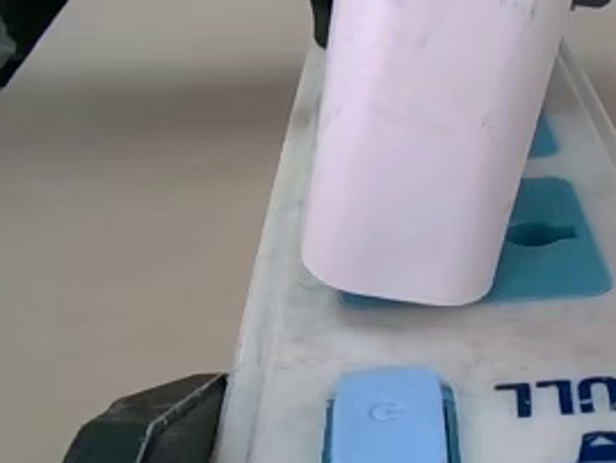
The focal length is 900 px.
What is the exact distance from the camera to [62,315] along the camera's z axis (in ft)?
0.656

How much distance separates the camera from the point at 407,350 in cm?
9.5

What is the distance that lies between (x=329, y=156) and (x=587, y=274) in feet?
0.115

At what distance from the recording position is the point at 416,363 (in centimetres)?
9.3

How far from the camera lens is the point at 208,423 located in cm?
9.0

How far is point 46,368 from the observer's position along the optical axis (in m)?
0.184

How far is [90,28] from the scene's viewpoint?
37.2 cm

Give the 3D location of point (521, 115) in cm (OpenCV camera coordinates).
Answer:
(2.2, -1.2, 9.1)

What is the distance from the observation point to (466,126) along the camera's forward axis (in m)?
0.091

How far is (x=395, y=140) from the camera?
9.2 cm

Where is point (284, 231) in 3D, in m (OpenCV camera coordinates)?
(-0.003, 0.000, 0.124)

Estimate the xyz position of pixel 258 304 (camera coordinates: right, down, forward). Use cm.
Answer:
(-0.6, 0.9, 10.8)

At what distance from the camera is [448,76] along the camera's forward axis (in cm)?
9.0
